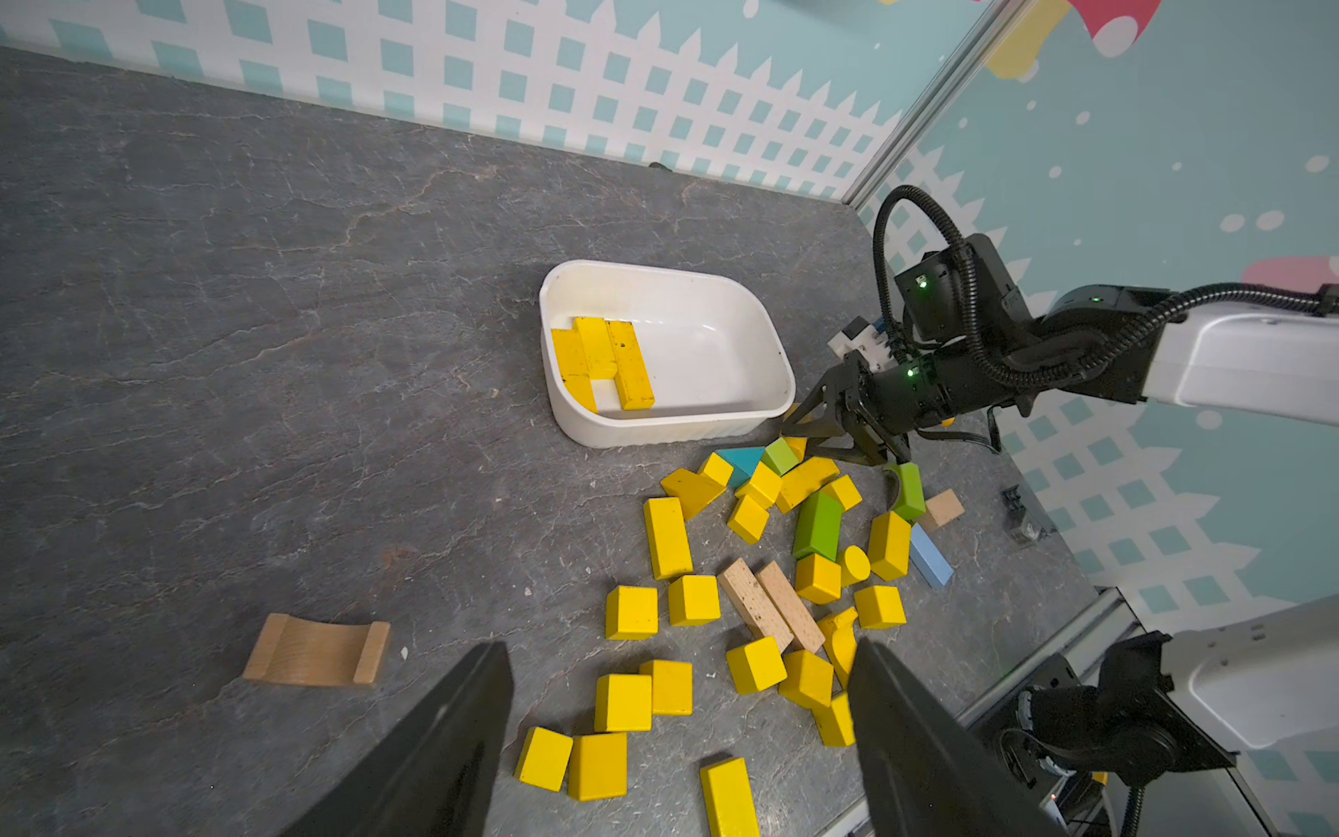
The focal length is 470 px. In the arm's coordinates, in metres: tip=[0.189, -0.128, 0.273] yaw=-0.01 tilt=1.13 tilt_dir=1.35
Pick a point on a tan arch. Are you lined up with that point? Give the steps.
Tan arch: pixel (315, 650)
Where the gripper would land if lowered vertically: (500, 729)
Gap right in the picture ≈ -0.109 m
Gap up in the picture ≈ 0.033 m
Picture right, in the arm's axes = (cos(yaw), sin(yaw)) = (cos(-0.01), sin(-0.01)) = (1.000, -0.010)
Picture up, in the arm's axes = (-sin(yaw), cos(yaw)) = (0.010, 1.000)
Move = gap right × picture right + gap up × picture up = -0.109 × (1.000, -0.010) + 0.033 × (0.010, 1.000) = (-0.109, 0.034) m
Goal = tip + move = (0.189, -0.128) + (-0.109, 0.034) = (0.080, -0.094) m
Length of the move = √((-0.109)² + 0.034²) = 0.114 m
Lined up (within 0.02 m)? 0.114 ≥ 0.02, so no
